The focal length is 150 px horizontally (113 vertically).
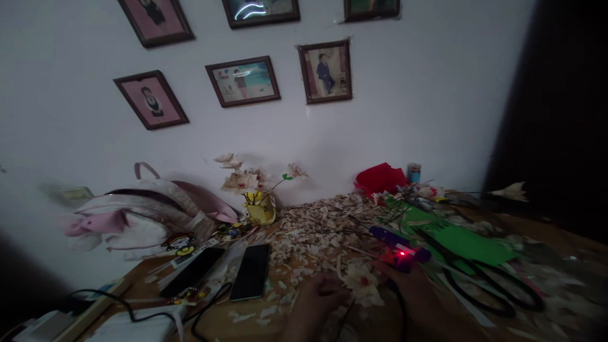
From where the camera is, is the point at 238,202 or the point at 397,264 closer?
the point at 397,264

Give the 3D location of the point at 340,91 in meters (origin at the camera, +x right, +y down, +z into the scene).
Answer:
(0.119, -0.348, 0.501)

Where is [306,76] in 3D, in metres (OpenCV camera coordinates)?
(0.008, -0.399, 0.485)

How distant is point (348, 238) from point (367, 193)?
20.7cm

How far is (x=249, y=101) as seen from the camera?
512 millimetres

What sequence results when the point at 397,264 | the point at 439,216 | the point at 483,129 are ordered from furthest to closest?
the point at 483,129
the point at 439,216
the point at 397,264

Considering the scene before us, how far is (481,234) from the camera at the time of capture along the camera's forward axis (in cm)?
40.8

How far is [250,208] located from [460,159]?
0.88m

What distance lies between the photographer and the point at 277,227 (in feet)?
1.84

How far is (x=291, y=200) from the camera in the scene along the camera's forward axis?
2.221ft

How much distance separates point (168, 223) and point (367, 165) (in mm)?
708

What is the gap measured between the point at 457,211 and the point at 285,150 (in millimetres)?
660

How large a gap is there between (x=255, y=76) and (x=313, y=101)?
0.20 meters

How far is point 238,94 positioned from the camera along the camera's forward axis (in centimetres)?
49.9

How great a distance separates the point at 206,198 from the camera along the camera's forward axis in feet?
2.08

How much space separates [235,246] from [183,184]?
0.39 m

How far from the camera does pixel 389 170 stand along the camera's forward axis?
2.112ft

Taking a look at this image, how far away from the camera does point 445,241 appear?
39.6 cm

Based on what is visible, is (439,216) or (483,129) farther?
(483,129)

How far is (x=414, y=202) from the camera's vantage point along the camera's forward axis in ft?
1.76

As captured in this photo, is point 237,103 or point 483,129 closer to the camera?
point 237,103

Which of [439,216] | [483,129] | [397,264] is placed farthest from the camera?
[483,129]

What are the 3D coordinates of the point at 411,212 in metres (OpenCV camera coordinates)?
(0.358, 0.183, 0.514)
